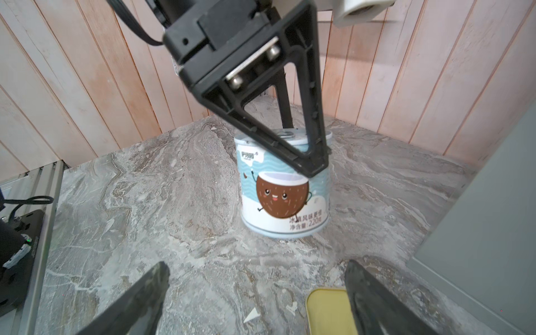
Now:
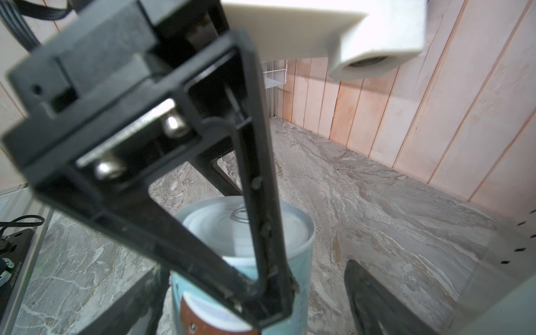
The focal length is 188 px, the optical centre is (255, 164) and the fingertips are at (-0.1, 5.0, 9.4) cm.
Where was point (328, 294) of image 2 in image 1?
[321, 235]
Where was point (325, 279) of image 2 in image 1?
[319, 223]
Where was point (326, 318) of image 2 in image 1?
[319, 252]
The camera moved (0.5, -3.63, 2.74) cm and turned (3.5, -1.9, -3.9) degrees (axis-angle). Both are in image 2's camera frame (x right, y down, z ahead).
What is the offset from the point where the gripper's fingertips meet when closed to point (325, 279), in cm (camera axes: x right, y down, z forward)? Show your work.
Match in image 1: (319, 223)
Lens distortion: small, but non-square pixels can throw off triangulation
Estimated depth ≈ 26.5 cm
Right of the camera ≈ 10.0 cm
Down from the camera ≈ 15.3 cm
From the fingertips = (right, down, depth) − fingertips = (10.0, 15.3, 26.5) − (-0.1, 5.0, 9.4) = (10.1, 10.3, 17.1) cm
Between the fingers? no
